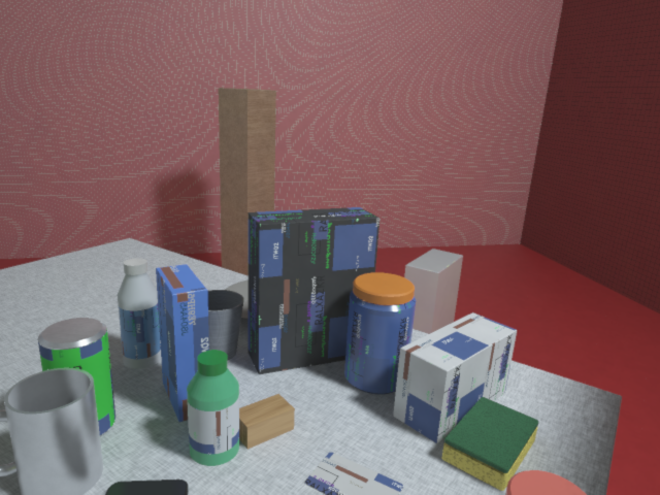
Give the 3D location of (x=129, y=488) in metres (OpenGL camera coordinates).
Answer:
(-0.190, -0.228, -0.456)

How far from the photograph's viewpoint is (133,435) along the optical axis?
0.537 meters

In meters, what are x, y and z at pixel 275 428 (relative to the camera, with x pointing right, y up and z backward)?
(-0.061, -0.203, -0.545)

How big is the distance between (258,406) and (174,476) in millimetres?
112

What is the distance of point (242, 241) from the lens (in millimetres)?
2365

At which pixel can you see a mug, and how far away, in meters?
(46,437), 0.420 meters

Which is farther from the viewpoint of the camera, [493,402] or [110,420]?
[493,402]

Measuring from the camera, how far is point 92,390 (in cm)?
45.2

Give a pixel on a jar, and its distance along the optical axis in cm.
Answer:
[377,330], 60.4 cm

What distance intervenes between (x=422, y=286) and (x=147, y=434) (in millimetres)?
1861

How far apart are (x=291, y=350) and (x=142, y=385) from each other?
199mm

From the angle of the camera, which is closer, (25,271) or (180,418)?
(180,418)

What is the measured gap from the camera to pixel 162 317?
0.581m

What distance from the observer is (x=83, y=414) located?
43.9 centimetres

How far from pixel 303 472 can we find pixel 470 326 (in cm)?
27.7

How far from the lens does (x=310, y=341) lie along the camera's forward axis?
2.234 feet

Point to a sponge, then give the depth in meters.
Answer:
(490, 442), 0.519 meters

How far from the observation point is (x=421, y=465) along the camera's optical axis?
0.520 m

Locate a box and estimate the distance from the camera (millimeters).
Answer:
[180,330], 529 millimeters

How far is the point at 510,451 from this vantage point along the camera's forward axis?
0.508 meters

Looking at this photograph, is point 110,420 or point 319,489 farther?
point 110,420
